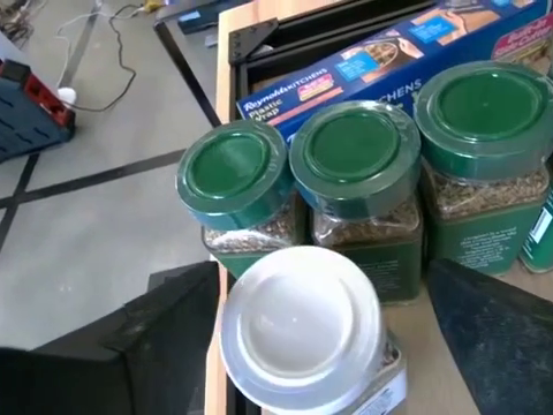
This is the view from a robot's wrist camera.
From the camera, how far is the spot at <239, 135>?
0.140 m
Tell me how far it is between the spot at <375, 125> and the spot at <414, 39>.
0.215 m
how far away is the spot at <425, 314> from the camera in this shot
0.186 m
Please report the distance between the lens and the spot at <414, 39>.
0.294 m
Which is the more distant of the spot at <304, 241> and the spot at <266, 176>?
the spot at <304, 241>
